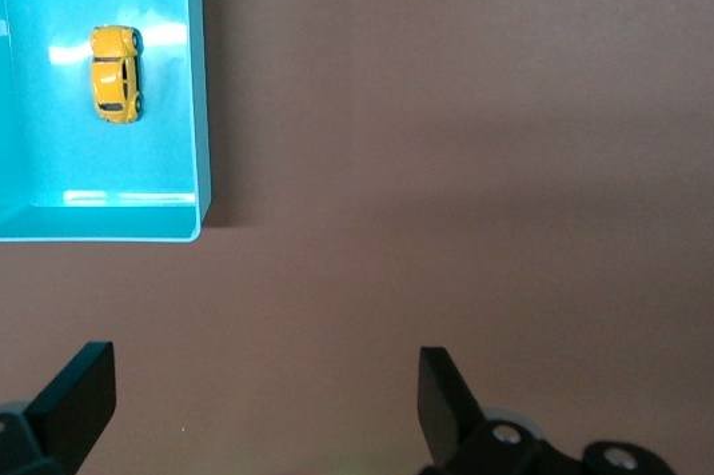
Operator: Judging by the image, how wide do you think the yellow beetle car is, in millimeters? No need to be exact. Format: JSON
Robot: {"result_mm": 48}
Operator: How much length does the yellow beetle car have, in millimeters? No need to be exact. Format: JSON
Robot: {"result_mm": 103}
